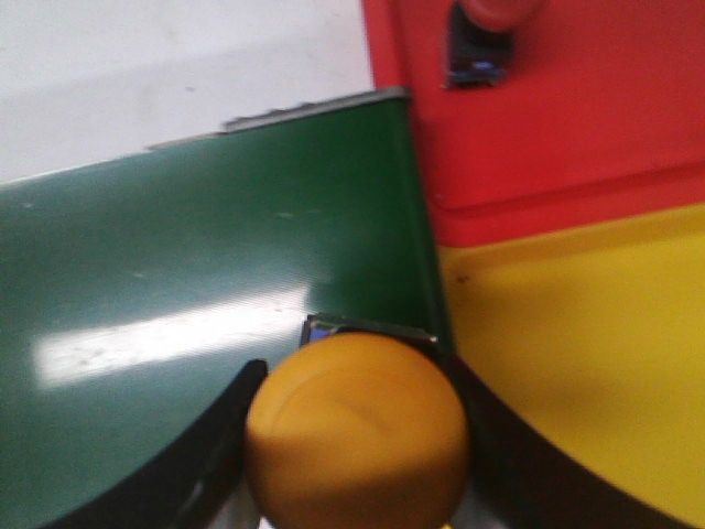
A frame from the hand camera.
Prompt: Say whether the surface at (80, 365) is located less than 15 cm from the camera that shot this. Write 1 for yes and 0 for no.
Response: 0

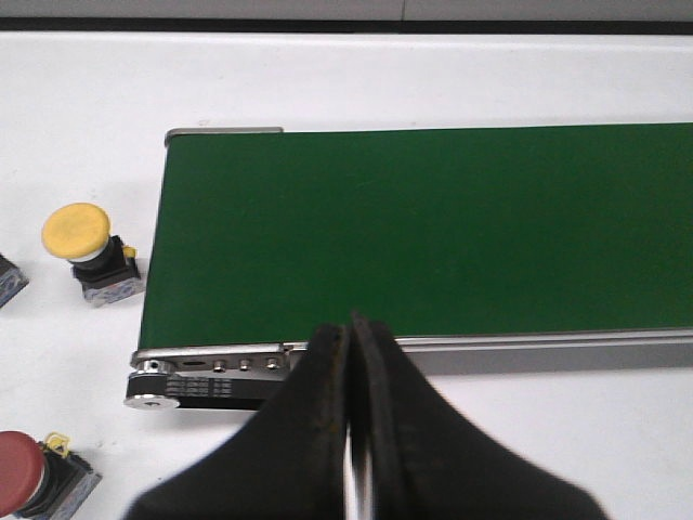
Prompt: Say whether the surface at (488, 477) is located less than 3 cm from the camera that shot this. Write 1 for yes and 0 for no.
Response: 0

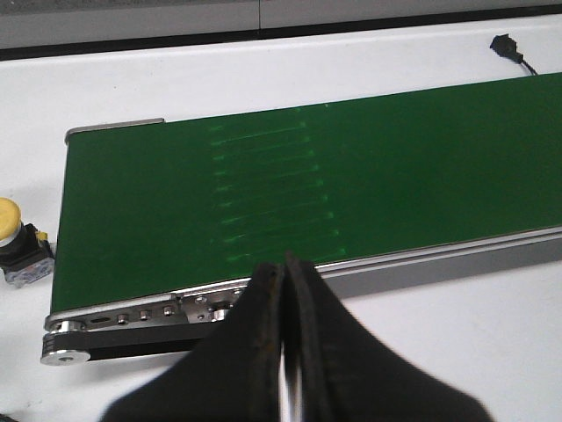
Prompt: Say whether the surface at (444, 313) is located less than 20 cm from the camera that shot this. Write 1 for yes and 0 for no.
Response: 0

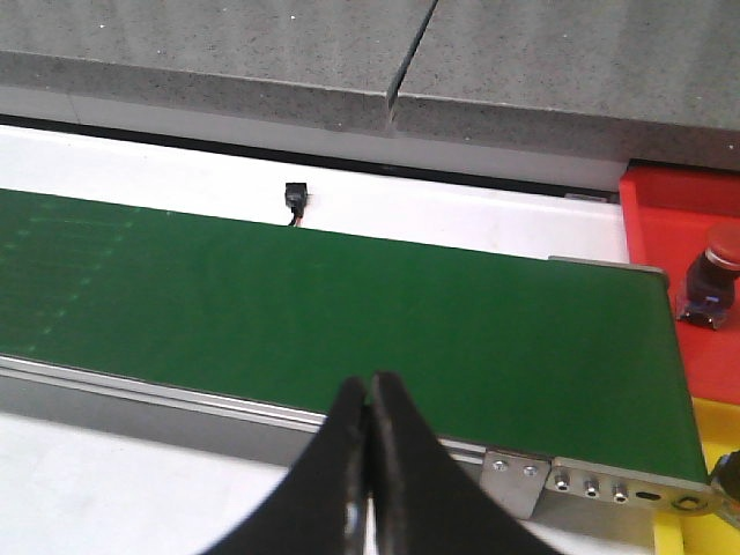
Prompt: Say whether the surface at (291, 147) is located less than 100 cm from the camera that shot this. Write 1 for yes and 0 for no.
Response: 1

